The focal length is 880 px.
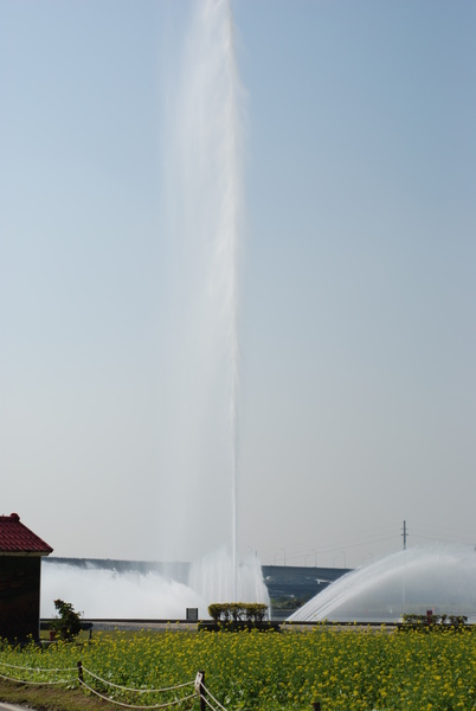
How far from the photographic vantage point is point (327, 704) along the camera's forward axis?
14.3 metres

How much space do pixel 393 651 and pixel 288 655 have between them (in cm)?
242

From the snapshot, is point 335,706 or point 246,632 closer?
point 335,706

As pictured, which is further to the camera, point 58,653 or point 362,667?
point 58,653

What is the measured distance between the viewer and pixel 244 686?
1634 centimetres

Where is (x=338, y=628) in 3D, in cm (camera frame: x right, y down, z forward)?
(329, 898, 2891)

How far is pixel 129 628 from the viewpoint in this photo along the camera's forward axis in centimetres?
3784

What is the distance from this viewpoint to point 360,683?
16.0 m

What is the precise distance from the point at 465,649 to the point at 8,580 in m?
19.7

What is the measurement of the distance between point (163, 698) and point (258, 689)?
198 cm

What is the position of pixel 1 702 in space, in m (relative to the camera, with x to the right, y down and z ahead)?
(-5.42, 7.95, 20.16)

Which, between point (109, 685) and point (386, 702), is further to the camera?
point (109, 685)

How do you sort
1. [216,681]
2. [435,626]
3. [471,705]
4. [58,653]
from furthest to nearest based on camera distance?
[435,626], [58,653], [216,681], [471,705]

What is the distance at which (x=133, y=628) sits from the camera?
37.9 m

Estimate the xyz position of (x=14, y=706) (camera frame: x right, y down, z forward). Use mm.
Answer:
(-4909, 7722, 19312)

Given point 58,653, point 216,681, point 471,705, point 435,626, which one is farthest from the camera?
point 435,626

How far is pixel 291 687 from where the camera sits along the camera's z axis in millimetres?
15898

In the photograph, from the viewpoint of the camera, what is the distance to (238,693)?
16062 mm

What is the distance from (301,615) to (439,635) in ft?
93.4

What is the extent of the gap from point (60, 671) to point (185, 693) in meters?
6.41

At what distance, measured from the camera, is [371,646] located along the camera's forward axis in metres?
19.7

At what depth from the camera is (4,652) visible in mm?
27312

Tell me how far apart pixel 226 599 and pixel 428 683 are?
118 feet
